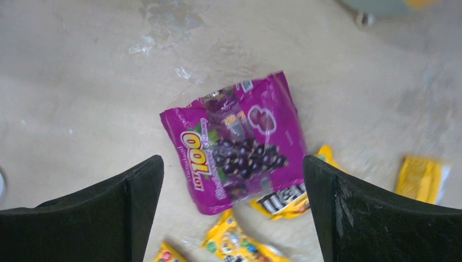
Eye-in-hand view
Sliding the yellow pack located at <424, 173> over to the purple bag located at <235, 132> would move it in the image in this vertical direction: up.
the on-screen vertical direction for getting the purple bag located at <235, 132> to the large orange-yellow candy bag located at <284, 204> is down
The yellow pack, when compared with the purple bag located at <235, 132> in the photo, sits on the right.
